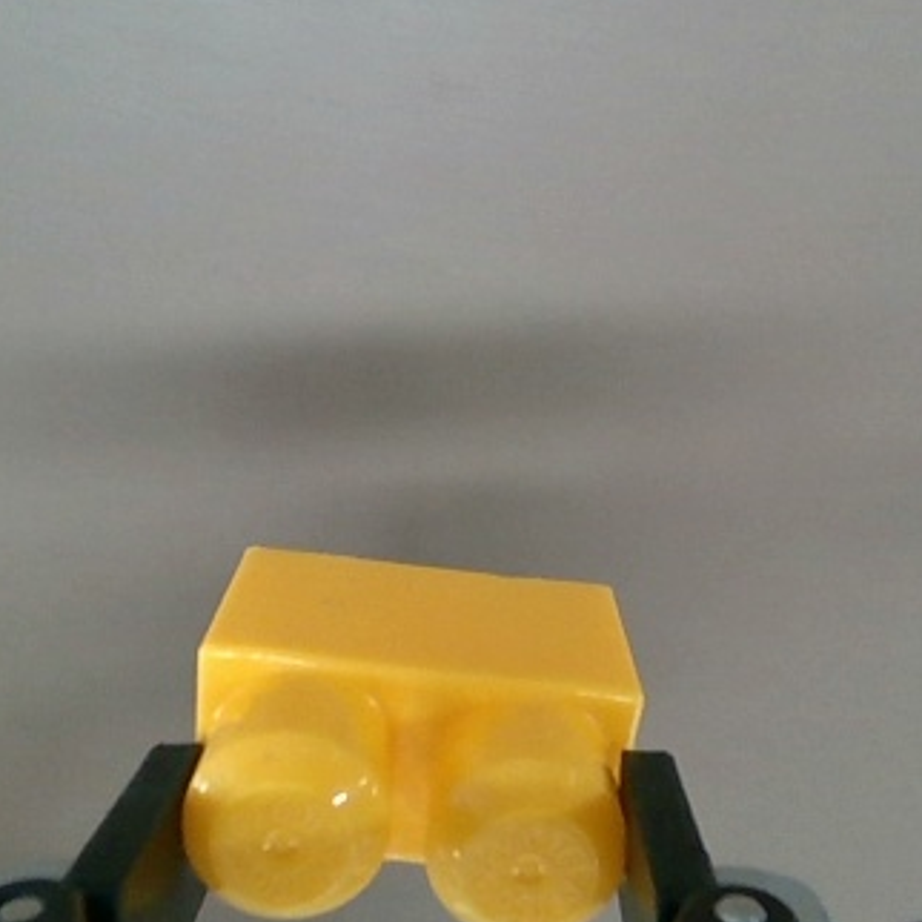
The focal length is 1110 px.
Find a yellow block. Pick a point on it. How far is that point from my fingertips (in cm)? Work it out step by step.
Where the fingertips would meet: at (411, 804), depth ≈ 16.4 cm
Yellow block: at (410, 714), depth ≈ 15.1 cm
Forward = object depth − fingertip depth = 15.1 − 16.4 = -1.3 cm
Right of the fingertips ≈ 0.1 cm
Down from the fingertips ≈ -1.7 cm
Straight-line distance = √(forward² + right² + down²) = √((-1.3)² + 0.1² + (-1.7)²) = 2.1 cm
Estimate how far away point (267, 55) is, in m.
0.30
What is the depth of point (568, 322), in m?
0.33
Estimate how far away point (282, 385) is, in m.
0.32
